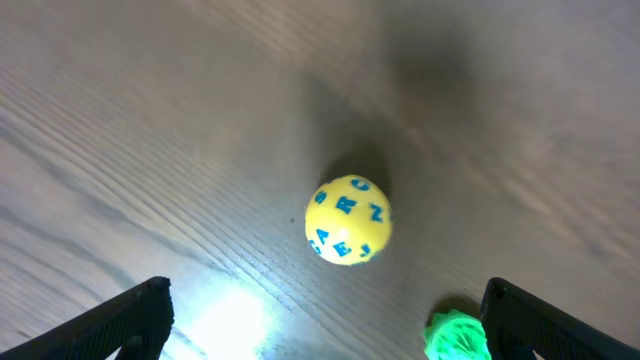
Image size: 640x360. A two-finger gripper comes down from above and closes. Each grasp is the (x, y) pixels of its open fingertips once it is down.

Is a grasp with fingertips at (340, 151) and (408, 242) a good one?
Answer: No

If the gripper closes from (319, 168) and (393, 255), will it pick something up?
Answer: Yes

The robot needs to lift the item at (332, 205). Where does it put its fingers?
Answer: [[334, 276], [360, 164]]

